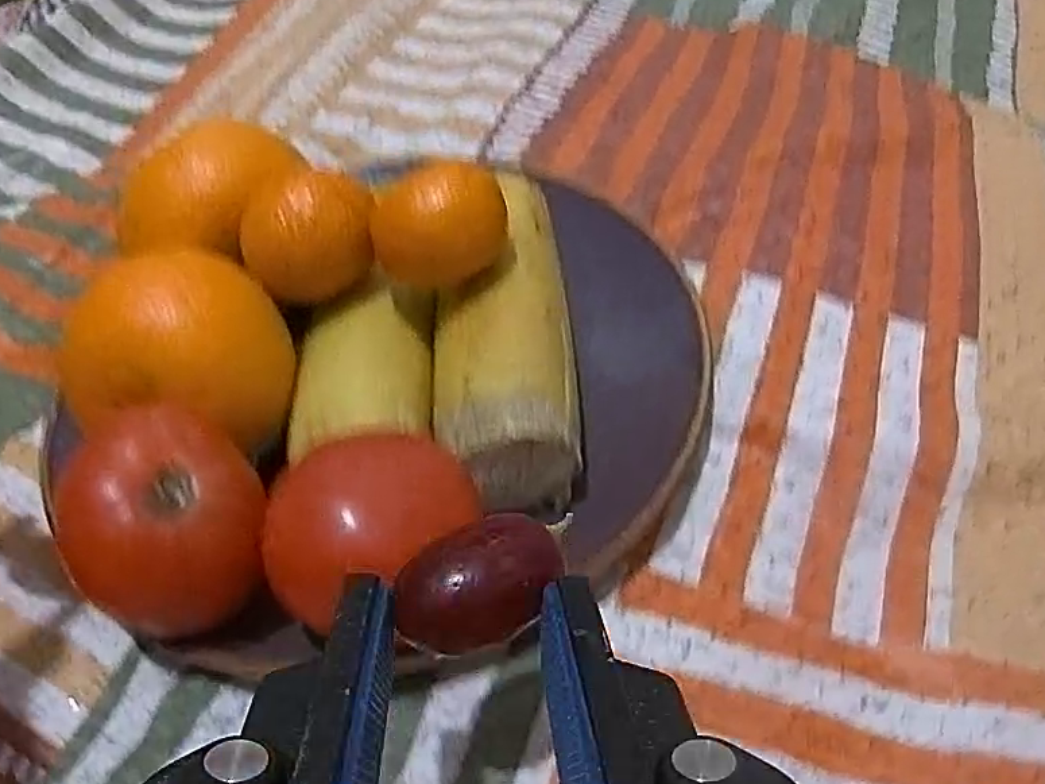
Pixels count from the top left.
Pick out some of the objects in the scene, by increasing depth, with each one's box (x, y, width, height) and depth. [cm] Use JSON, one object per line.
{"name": "red tomato", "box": [263, 433, 220, 203], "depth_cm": 15.7}
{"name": "red tomato", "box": [51, 402, 215, 236], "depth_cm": 15.8}
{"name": "yellow corn cob", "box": [433, 173, 148, 338], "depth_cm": 18.5}
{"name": "orange fruit", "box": [55, 250, 242, 203], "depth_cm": 19.1}
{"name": "orange fruit", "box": [371, 162, 137, 127], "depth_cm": 19.6}
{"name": "orange fruit", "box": [240, 169, 134, 136], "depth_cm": 20.5}
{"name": "yellow corn cob", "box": [286, 274, 148, 189], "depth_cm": 20.6}
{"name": "dark round plate", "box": [42, 177, 670, 504], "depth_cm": 22.4}
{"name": "orange fruit", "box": [116, 117, 190, 139], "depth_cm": 22.4}

